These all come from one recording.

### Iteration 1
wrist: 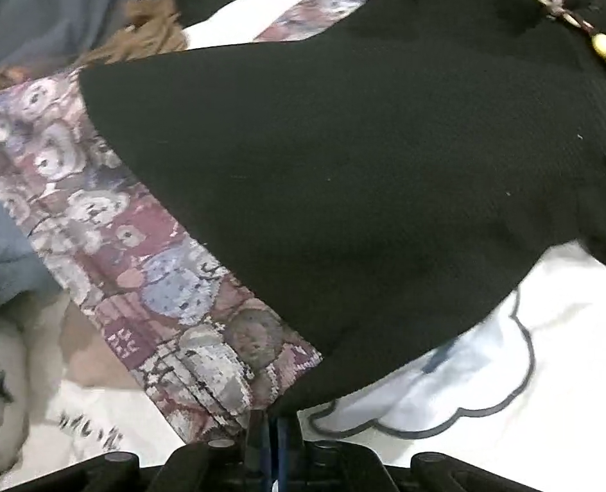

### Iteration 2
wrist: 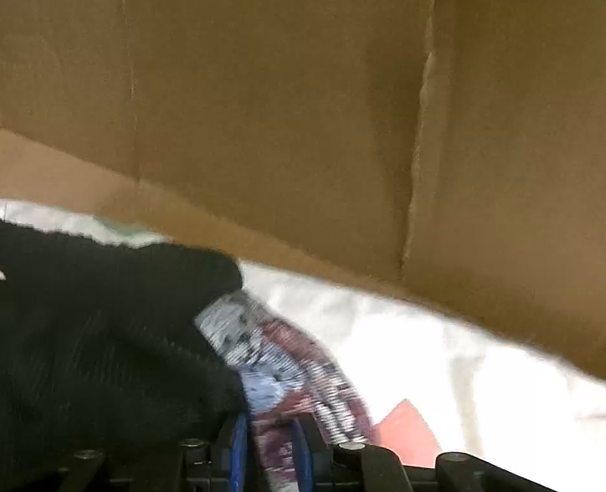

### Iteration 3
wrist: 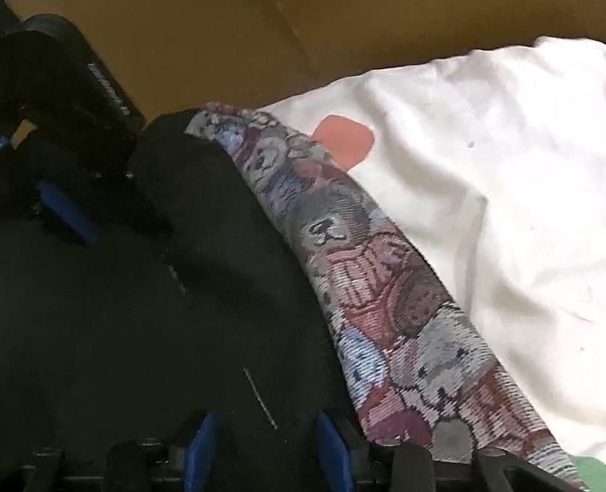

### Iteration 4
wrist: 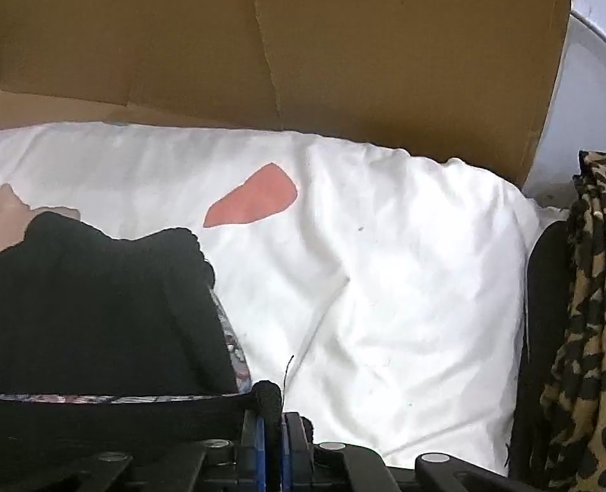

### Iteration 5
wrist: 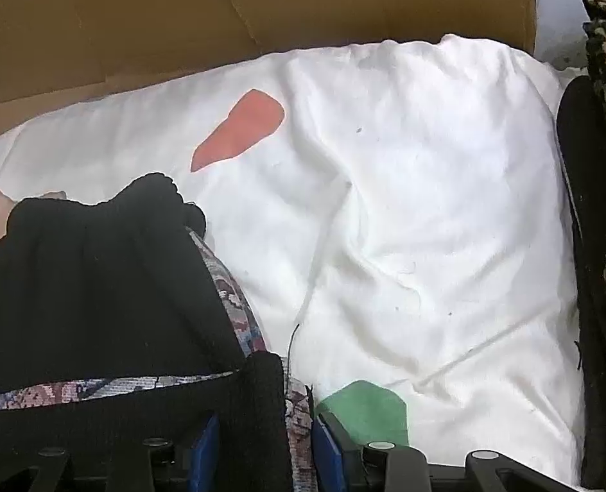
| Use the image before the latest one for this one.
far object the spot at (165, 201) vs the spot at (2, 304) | spot at (165, 201) |
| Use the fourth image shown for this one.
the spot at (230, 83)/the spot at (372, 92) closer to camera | spot at (372, 92) |
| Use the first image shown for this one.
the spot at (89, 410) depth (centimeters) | 36.1 |
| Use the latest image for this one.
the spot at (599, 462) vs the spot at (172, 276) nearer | spot at (599, 462) |
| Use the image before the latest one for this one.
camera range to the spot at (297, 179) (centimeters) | 37.4 |
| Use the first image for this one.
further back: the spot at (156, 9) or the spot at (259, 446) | spot at (156, 9) |
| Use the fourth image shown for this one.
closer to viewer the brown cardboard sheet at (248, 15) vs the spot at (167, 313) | spot at (167, 313) |
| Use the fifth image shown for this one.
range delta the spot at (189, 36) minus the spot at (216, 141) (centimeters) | 8.8 |
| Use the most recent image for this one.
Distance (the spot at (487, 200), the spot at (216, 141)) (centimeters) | 19.0 |
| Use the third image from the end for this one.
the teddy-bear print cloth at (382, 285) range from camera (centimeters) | 16.8 |
